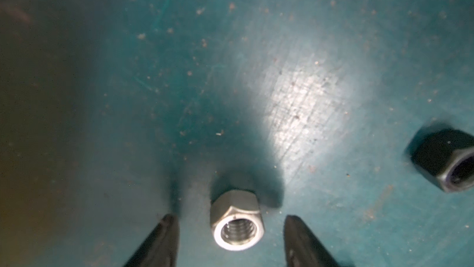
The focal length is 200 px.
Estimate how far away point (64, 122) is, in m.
0.075
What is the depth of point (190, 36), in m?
0.068
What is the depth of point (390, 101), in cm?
8.4
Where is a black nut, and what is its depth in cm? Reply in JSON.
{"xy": [452, 162], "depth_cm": 8.3}
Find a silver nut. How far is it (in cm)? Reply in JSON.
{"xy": [237, 225], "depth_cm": 9.4}
